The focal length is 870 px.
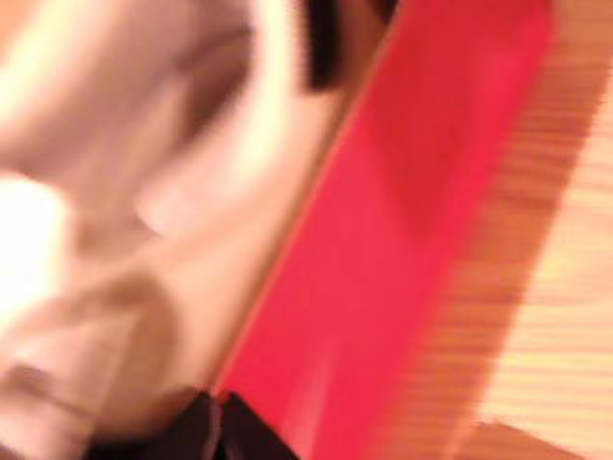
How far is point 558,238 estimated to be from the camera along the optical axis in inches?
8.73

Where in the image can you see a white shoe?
[158, 96]

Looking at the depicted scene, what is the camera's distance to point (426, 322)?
8.57 inches

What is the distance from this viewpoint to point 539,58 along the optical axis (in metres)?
0.240

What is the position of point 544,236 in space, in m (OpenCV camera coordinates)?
(0.058, 0.002, 0.223)

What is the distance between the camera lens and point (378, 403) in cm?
20.4

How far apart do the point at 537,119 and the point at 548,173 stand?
0.055 feet

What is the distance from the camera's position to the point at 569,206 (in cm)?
22.5

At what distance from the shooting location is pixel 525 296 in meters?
0.217

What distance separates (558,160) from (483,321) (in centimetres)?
4.8

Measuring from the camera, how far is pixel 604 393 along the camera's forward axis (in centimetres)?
20.1

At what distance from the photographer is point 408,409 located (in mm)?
211

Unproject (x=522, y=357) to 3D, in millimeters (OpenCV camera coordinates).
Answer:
(49, 30, 210)
